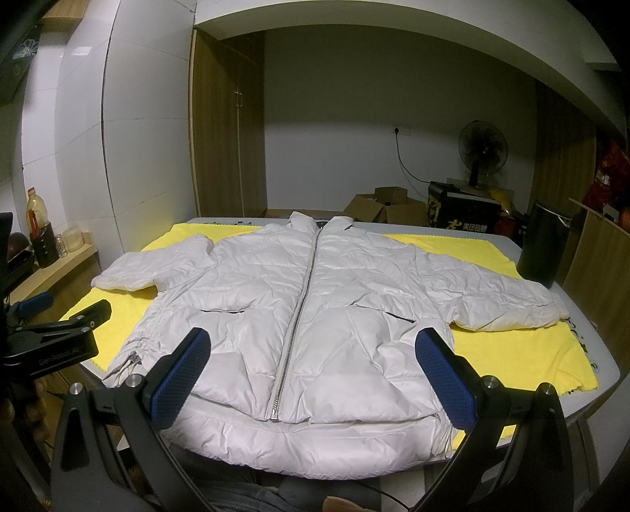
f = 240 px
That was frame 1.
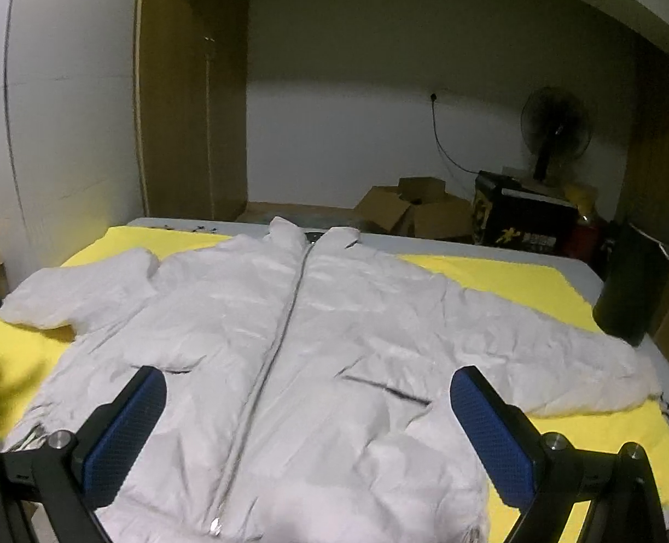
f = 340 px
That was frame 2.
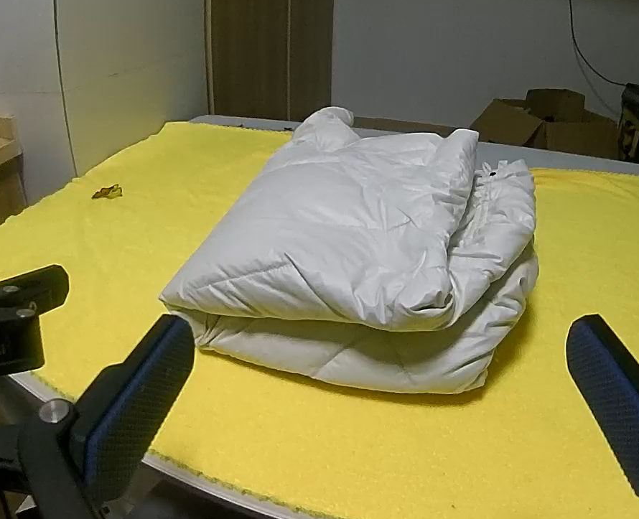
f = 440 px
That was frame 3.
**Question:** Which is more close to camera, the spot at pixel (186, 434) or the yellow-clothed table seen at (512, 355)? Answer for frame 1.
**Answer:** spot at pixel (186, 434)

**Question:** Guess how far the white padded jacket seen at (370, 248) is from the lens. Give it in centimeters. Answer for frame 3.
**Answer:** 31.1

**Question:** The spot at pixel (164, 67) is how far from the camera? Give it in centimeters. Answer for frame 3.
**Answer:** 88.0

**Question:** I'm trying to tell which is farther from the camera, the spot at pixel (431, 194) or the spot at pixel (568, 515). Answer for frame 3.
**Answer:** spot at pixel (431, 194)

